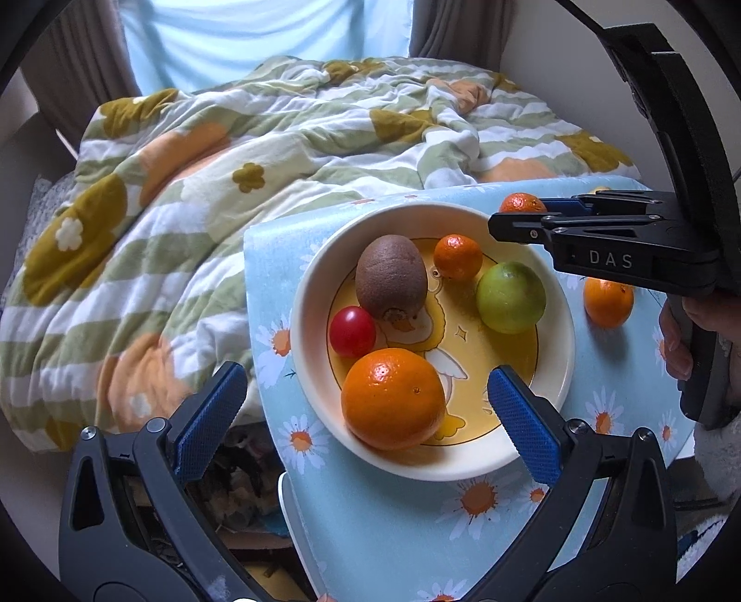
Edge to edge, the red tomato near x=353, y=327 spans 29 millimeters.
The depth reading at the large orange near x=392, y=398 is 130 millimeters.
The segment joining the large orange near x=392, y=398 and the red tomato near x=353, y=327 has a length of 57 millimeters.
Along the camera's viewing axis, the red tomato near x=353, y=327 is 175 millimeters out.
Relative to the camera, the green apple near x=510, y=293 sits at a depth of 166 millimeters.
